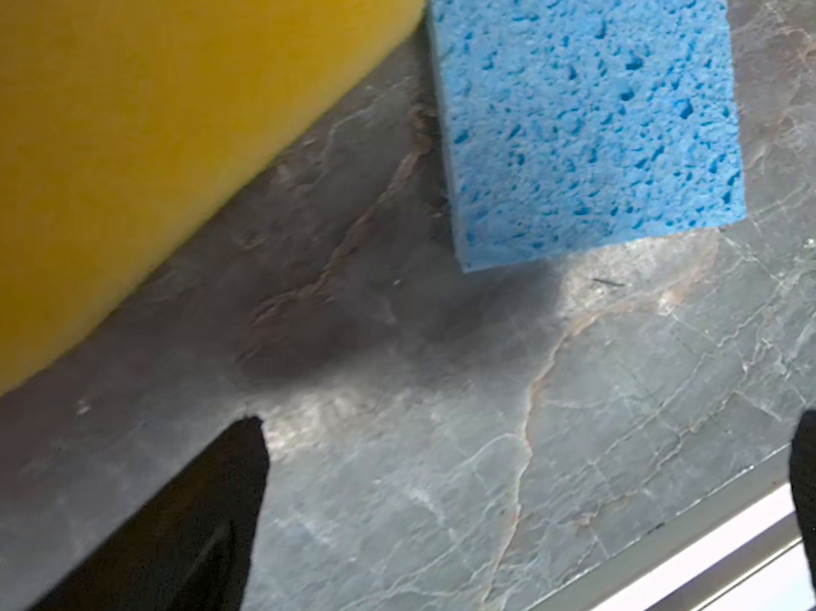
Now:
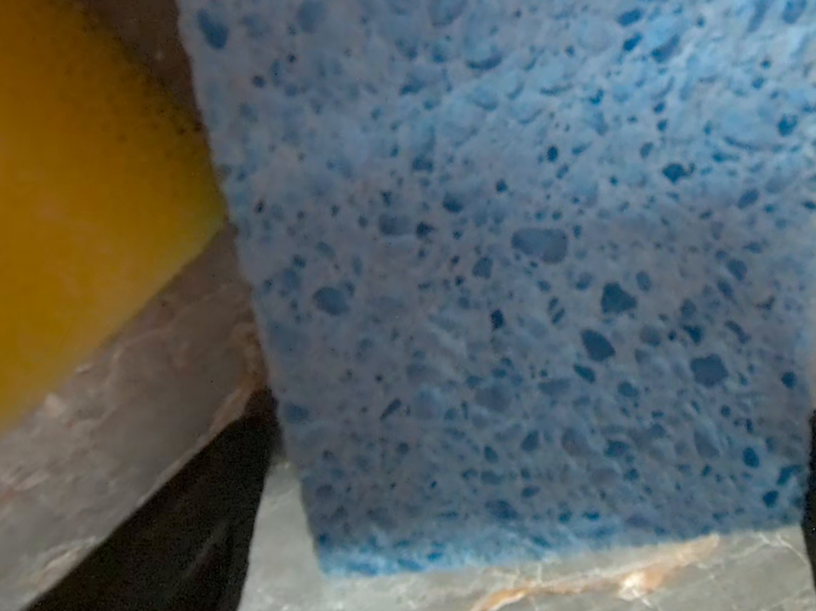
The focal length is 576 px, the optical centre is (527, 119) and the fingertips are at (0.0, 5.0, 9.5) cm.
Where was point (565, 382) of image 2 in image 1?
[610, 115]
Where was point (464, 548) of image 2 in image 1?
[556, 238]
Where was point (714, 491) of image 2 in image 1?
[695, 192]
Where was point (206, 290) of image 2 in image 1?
[395, 80]
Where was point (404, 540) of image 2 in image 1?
[520, 233]
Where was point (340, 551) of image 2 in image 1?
[480, 244]
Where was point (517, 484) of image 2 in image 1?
[587, 188]
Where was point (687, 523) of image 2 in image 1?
[683, 217]
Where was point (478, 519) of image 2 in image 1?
[565, 215]
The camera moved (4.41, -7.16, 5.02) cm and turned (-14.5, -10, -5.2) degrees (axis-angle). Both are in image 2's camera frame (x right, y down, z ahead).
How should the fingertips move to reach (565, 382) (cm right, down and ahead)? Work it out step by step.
Match in image 1: (610, 115)
Lens distortion: small
Corrected for the turn = (610, 115) rotated by (14.5, 10, 5.2) degrees = (729, -25)
Parallax in y = -25 - 382 = -407 px
Pixels from centre = -25 - 119 = -144 px
Depth = (focal length · move down - pixels from centre · move ahead) / parallax = (576 · (-7.16) - (-144) · 5.02) / (-407) = (-4124.16 - (-722.88)) / (-407) = -3401.28 / (-407) = 8.4 cm
Right of the camera ≈ 0.5 cm
Down from the camera ≈ 3.6 cm
From the fingertips = (right, down, depth) - fingertips = (0.5, 3.6, 8.4) - (0.0, 5.0, 9.5) = (0.5, -1.4, -1.1) cm
Between the fingers? no
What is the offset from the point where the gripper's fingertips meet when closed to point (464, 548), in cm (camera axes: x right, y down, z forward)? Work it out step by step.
Match in image 1: (556, 238)
Lens distortion: small
Corrected for the turn = (556, 238) rotated by (14.5, 10, 5.2) degrees = (653, 98)
Parallax in y = 98 - 548 = -450 px
Pixels from centre = 98 - 119 = -21 px
Depth = (focal length · move down - pixels from centre · move ahead) / parallax = (576 · (-7.16) - (-21) · 5.02) / (-450) = (-4124.16 - (-105.42)) / (-450) = -4018.74 / (-450) = 8.9 cm
Right of the camera ≈ -1.0 cm
Down from the camera ≈ 6.2 cm
From the fingertips = (right, down, depth) - fingertips = (-1.0, 6.2, 8.9) - (0.0, 5.0, 9.5) = (-1.0, 1.2, -0.6) cm
Between the fingers? yes
